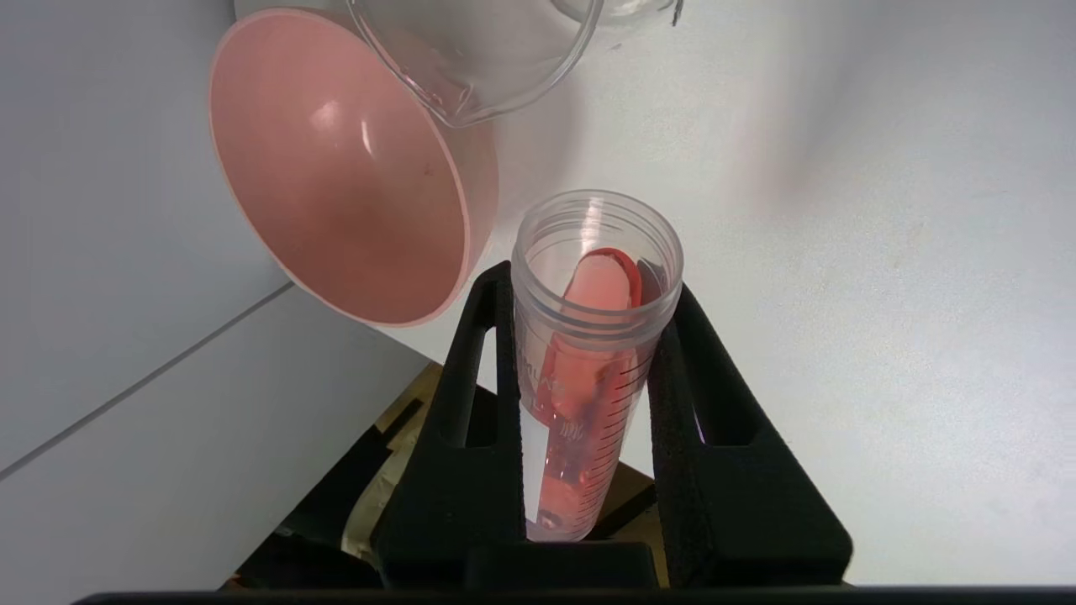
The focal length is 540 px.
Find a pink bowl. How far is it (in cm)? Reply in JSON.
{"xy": [364, 186], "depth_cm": 31.3}
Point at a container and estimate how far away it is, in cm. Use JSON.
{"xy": [584, 345], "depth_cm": 10.1}
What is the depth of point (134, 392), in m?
0.365
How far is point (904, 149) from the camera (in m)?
0.204
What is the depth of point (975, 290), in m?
0.217
